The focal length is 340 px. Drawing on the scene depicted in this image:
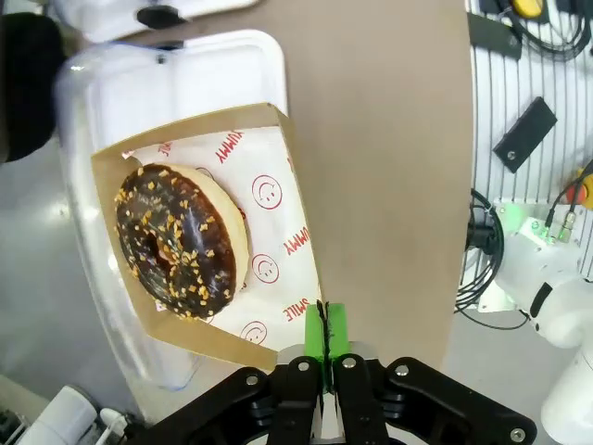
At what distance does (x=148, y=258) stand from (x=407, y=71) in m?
0.38

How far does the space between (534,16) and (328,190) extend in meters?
0.51

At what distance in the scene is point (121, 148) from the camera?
0.17m

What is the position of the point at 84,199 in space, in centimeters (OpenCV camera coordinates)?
(-33.2, -4.2, 45.7)

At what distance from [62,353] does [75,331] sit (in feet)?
1.42

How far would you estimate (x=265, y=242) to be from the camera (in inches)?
6.43

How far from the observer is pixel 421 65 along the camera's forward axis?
1.233 ft

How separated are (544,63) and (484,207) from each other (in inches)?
12.25

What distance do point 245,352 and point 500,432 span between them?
0.498 ft

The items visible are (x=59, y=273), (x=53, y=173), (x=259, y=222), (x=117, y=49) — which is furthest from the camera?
(x=59, y=273)

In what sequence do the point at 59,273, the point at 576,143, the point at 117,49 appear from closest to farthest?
the point at 117,49
the point at 576,143
the point at 59,273

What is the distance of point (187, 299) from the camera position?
16.3cm

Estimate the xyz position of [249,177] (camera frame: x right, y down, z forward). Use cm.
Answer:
(-2.1, -2.3, 15.5)

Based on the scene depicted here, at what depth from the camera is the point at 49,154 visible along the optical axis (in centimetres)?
150.6

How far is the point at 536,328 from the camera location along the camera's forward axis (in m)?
0.42

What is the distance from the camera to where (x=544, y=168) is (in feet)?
1.70

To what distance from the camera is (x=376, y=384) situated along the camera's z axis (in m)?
0.10

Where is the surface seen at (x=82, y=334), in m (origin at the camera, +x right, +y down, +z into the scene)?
(-1.477, 0.747, 1.926)

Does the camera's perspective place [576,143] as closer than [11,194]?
Yes

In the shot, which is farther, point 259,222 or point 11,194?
point 11,194

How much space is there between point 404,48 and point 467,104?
11.0cm

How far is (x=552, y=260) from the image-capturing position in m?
0.45

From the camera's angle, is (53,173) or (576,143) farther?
(53,173)
